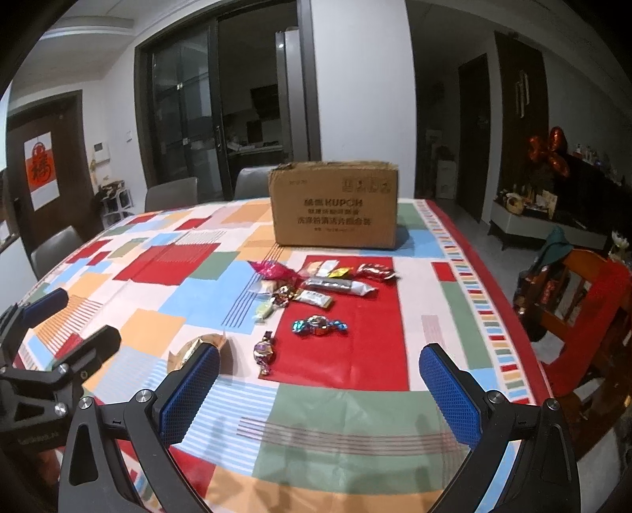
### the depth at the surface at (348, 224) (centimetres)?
Roughly 43cm

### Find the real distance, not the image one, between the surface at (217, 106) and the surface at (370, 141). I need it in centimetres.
Roughly 113cm

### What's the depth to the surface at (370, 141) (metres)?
Roughly 1.31m

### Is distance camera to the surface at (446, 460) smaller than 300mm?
Yes

